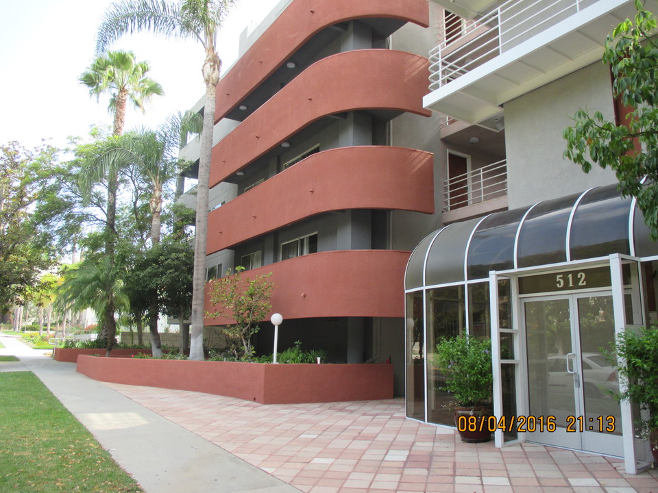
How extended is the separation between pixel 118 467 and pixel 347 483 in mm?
3191

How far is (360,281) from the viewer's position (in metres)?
13.6

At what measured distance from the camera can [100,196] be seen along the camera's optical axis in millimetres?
27156

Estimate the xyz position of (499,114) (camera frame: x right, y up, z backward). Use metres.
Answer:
(4.37, 3.38, -13.17)

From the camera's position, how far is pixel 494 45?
14.4 m

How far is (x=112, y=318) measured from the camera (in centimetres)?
2206

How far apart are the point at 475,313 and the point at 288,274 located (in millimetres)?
7128

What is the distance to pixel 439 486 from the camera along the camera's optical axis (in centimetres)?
648

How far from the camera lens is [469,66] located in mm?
15273

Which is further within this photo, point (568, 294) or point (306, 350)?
point (306, 350)

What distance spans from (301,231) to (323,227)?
146cm

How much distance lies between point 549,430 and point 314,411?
5509mm

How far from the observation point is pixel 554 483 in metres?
6.53

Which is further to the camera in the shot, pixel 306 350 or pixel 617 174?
pixel 306 350

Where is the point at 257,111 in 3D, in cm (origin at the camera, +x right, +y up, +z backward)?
(-267, 505, -1917)

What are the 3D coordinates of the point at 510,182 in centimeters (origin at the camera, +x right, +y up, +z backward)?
(414, 146, -1173)

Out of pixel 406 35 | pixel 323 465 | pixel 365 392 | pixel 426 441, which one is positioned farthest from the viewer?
pixel 406 35

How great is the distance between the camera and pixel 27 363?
1040 inches

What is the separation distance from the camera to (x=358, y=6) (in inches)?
590

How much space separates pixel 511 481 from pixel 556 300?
3.42 m

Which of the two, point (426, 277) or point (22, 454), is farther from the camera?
point (426, 277)

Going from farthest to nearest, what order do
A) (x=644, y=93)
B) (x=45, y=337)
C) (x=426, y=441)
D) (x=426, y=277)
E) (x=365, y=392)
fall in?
(x=45, y=337), (x=365, y=392), (x=426, y=277), (x=426, y=441), (x=644, y=93)

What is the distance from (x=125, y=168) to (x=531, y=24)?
19.8 metres
